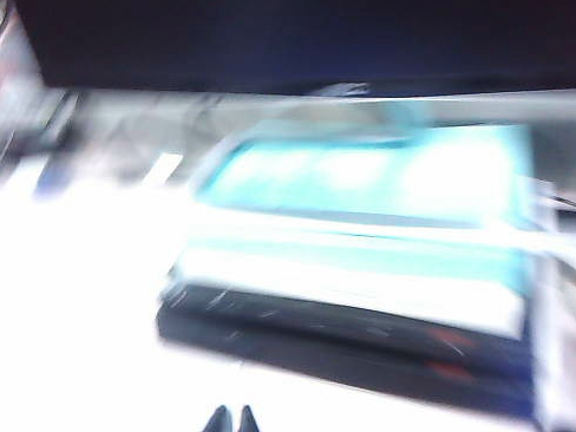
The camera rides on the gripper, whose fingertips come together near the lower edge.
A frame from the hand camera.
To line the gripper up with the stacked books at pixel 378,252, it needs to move 67 mm right.
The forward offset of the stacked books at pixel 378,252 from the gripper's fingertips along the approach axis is 246 mm.
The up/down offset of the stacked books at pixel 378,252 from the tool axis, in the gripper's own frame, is 146 mm down.
